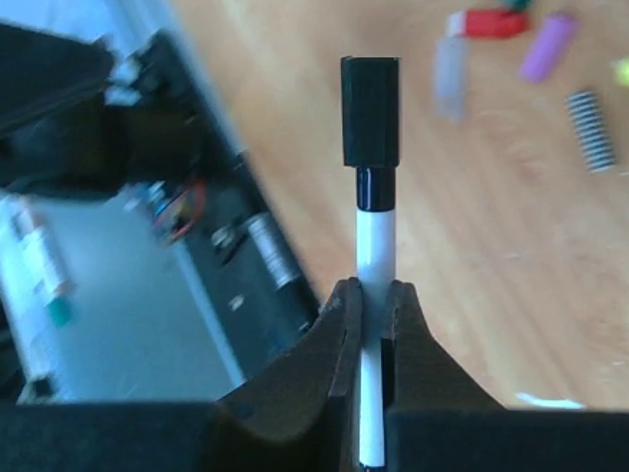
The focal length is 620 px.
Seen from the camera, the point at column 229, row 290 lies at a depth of 19.2in.
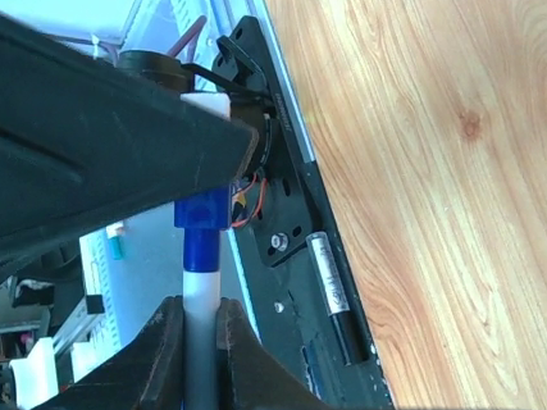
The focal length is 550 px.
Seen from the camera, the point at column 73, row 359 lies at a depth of 35.3in.
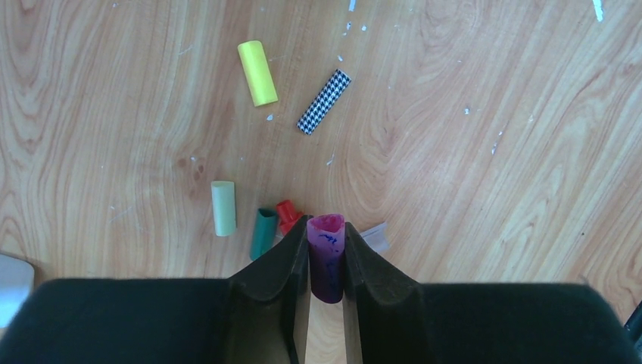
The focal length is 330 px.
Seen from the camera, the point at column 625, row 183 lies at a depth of 6.7in.
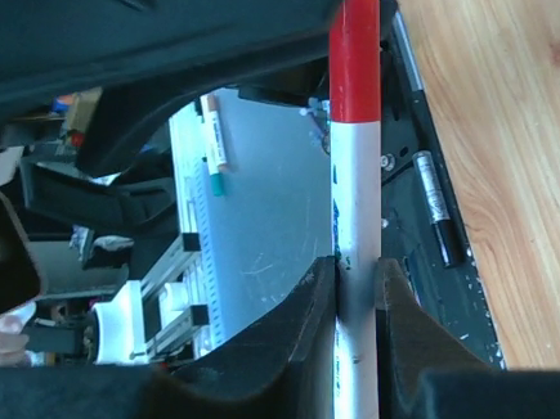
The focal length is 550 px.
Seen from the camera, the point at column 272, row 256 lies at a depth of 25.4in.
